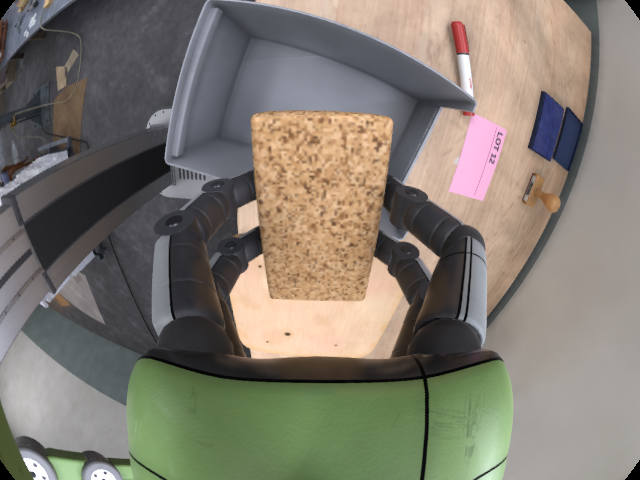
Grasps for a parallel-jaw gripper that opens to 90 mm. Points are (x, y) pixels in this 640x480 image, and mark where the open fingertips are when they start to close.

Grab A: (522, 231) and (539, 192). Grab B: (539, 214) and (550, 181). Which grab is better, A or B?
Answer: B

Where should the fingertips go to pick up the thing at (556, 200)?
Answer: [[545, 180], [546, 214]]

